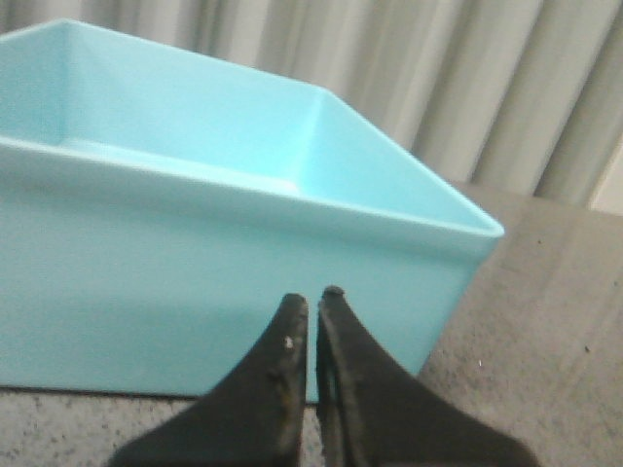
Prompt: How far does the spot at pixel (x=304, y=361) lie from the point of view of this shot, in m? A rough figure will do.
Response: 0.08 meters

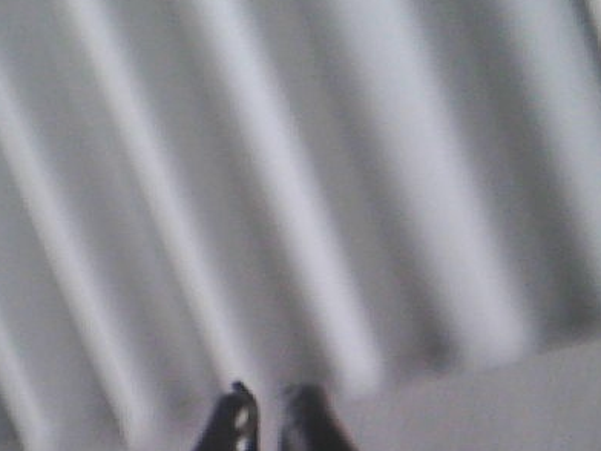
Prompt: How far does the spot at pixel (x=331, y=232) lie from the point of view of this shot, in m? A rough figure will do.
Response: 0.67 meters

